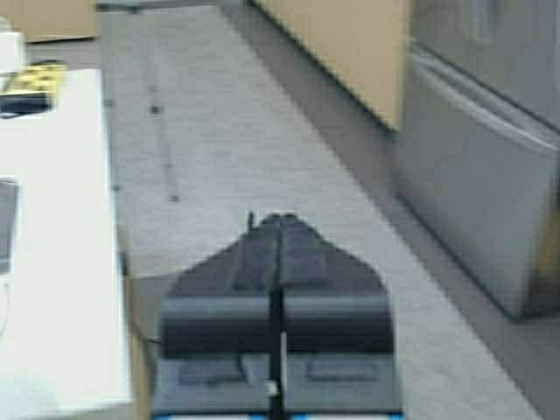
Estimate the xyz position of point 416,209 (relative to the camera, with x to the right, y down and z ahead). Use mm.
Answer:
(453, 50, 2230)

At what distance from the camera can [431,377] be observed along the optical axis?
62.70 inches

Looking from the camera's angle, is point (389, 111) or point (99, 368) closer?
point (99, 368)

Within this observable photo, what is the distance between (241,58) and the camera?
3.697 m

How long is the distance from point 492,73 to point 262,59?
7.508ft

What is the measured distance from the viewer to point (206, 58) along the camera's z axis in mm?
3707

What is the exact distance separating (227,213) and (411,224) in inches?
28.49

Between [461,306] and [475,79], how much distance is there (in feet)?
2.395

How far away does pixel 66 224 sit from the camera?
2.565ft

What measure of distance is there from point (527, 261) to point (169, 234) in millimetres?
1230

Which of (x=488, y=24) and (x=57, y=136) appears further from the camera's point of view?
(x=488, y=24)

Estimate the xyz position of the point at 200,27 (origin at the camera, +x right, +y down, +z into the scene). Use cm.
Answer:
(-77.9, -129.7, 427.2)

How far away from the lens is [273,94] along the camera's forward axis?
320.6 centimetres

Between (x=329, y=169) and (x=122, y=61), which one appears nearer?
(x=329, y=169)

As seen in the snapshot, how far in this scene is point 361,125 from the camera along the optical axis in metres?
2.894

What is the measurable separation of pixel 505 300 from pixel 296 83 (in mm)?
2001

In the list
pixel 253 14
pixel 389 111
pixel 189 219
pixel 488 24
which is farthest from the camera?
pixel 253 14

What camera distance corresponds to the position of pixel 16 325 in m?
0.614

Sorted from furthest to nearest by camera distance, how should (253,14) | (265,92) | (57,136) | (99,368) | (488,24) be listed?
1. (253,14)
2. (265,92)
3. (488,24)
4. (57,136)
5. (99,368)

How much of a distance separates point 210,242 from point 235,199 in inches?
12.16

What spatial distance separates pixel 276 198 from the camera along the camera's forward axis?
2304mm

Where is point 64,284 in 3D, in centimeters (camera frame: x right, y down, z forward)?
(-28.7, 10.6, 67.3)

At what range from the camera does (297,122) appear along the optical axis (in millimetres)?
2905
